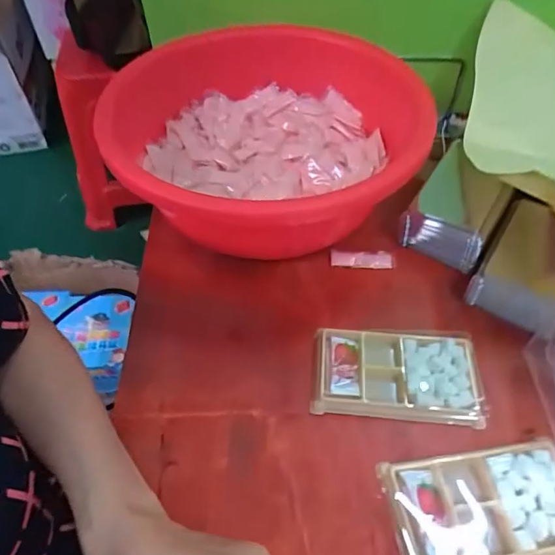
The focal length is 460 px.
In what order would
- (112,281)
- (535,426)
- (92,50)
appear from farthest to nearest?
(92,50) > (112,281) > (535,426)

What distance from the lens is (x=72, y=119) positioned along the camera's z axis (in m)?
1.347

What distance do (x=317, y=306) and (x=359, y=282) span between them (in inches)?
2.03

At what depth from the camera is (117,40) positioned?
1.016 m

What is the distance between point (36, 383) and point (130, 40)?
876 millimetres

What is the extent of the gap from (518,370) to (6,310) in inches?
15.62

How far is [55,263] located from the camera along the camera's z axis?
928 mm

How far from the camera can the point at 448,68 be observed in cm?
52.6

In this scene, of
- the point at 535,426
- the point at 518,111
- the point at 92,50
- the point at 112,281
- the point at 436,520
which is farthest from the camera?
the point at 92,50

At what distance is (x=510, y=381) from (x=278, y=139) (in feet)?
1.128

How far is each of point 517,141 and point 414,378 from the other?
25.1 cm

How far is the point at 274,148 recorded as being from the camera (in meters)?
0.516

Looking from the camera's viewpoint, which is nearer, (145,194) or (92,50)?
(145,194)

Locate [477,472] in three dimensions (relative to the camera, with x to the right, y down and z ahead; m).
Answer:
(0.145, 0.141, 0.334)

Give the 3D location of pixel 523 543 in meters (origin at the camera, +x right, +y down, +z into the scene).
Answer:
(0.165, 0.178, 0.309)

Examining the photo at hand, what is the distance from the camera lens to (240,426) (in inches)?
14.55

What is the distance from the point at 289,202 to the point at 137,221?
3.540 feet

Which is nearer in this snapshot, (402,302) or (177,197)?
(177,197)

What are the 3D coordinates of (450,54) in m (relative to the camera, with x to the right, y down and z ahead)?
(0.182, -0.234, 0.483)

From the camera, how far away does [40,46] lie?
1650mm

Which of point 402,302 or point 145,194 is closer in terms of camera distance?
point 145,194

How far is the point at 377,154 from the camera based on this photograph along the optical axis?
496mm

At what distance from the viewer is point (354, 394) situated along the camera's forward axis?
14.75 inches
